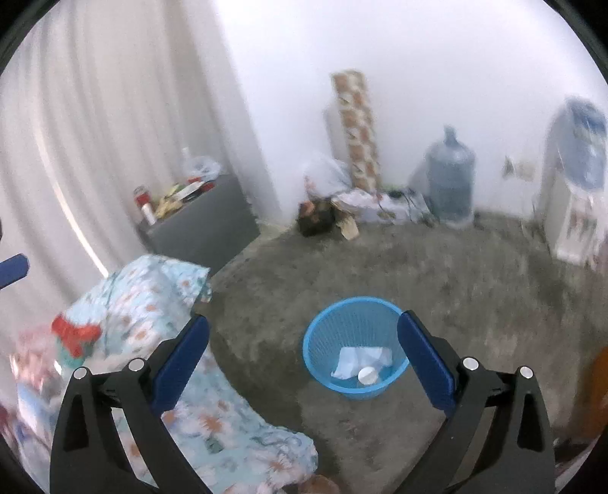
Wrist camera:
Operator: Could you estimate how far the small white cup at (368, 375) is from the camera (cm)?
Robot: 52.6 cm
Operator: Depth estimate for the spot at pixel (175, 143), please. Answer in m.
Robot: 1.142 m
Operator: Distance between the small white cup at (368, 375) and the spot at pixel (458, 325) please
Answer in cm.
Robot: 36.9 cm
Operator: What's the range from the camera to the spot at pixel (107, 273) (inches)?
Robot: 35.6 in
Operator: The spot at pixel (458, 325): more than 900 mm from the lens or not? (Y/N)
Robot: N
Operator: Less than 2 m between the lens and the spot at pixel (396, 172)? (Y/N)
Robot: Y
